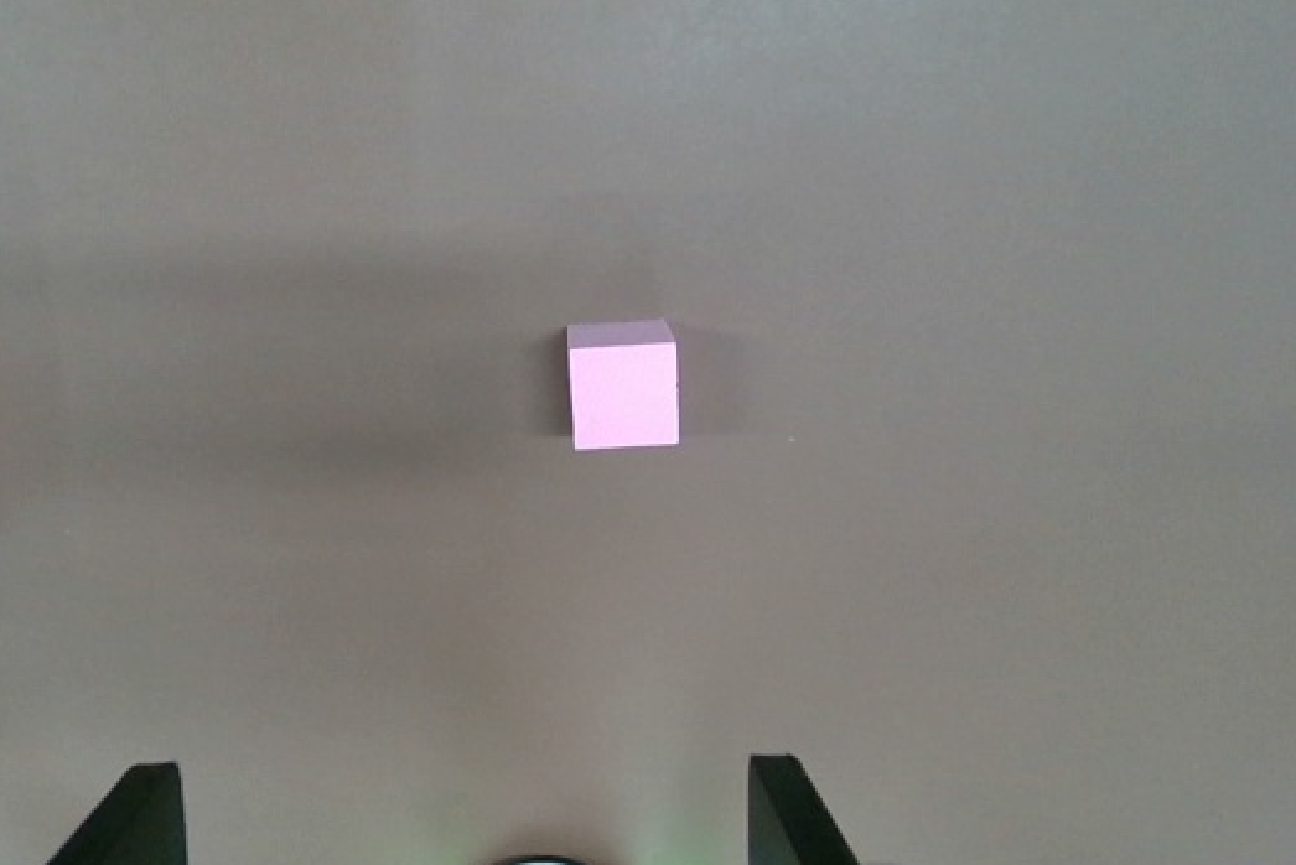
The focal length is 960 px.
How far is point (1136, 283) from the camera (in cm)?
56.9
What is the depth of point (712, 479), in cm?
62.0
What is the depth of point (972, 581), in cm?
63.5
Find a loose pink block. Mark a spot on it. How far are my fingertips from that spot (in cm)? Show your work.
Where the fingertips would meet: pixel (468, 774), depth: about 16.4 cm
Loose pink block: pixel (625, 387), depth: about 54.5 cm
Ahead = object depth - fingertip depth = 54.5 - 16.4 = 38.1 cm
Right of the fingertips: about 6.4 cm
Down from the fingertips: about -8.1 cm
Distance = sqrt(ahead^2 + right^2 + down^2) = sqrt(38.1^2 + 6.4^2 + (-8.1)^2) = 39.5 cm
